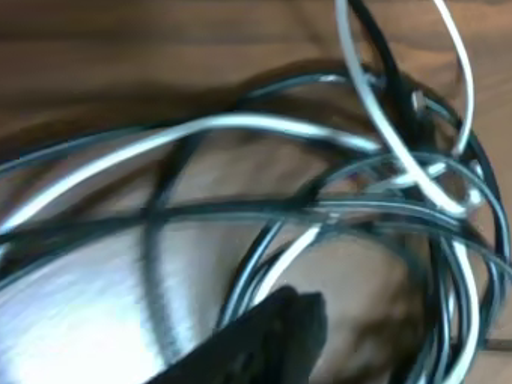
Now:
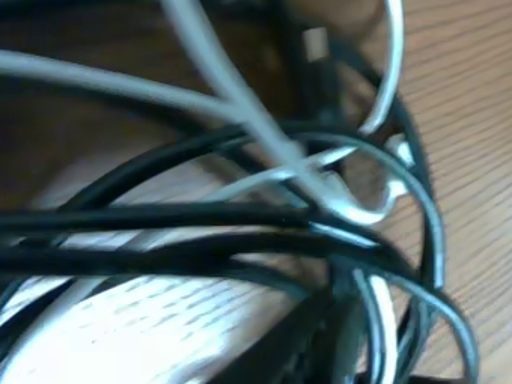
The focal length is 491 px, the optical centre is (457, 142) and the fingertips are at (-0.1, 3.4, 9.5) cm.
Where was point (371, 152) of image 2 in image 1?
[458, 169]
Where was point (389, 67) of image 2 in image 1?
[466, 112]
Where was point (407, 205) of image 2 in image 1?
[482, 206]
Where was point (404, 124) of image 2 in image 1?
[478, 153]
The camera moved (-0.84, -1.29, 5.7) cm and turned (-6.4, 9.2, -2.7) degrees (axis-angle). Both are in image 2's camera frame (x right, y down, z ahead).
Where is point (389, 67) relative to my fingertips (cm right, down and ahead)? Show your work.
Match in image 1: (466, 112)
Lens distortion: small, but the shift is too small to rely on once the turn is undone
Depth by eye: about 14.5 cm
Right of the camera = (x - centre x) * depth / focal length = (389 - 457) * 14.5 / 491 = -2.0 cm
Down from the camera = (y - centre y) * depth / focal length = (67 - 142) * 14.5 / 491 = -2.2 cm
Offset = (right, down, depth) - fingertips = (-2.0, -2.2, 14.5) - (-0.1, 3.4, 9.5) = (-1.9, -5.6, 5.0) cm
Between the fingers? no
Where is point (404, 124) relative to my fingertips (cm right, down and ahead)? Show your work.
Match in image 1: (478, 153)
Lens distortion: small
Corrected for the turn = (478, 153) rotated by (6.4, -9.2, 2.7) degrees = (400, 97)
Disparity in y = 97 - 124 = -27 px
Pixels from centre = 97 - 142 = -45 px
Depth = (focal length * move down - pixels from centre * move ahead) / disparity = (491 * (-1.29) - (-45) * 5.7) / (-27) = (-633.39 - (-256.5)) / (-27) = -376.89 / (-27) = 14.0 cm
Right of the camera = (x - centre x) * depth / focal length = (404 - 457) * 14.0 / 491 = -1.5 cm
Down from the camera = (y - centre y) * depth / focal length = (124 - 142) * 14.0 / 491 = -0.5 cm
Offset = (right, down, depth) - fingertips = (-1.5, -0.5, 14.0) - (-0.1, 3.4, 9.5) = (-1.4, -3.9, 4.5) cm
Between the fingers? no
